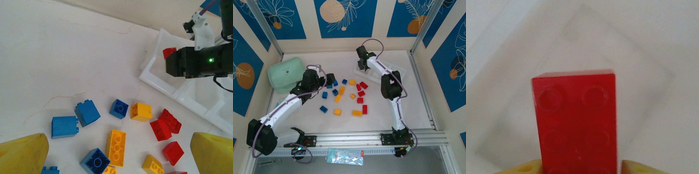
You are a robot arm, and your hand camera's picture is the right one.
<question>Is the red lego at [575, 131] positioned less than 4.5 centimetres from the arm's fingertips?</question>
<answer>yes</answer>
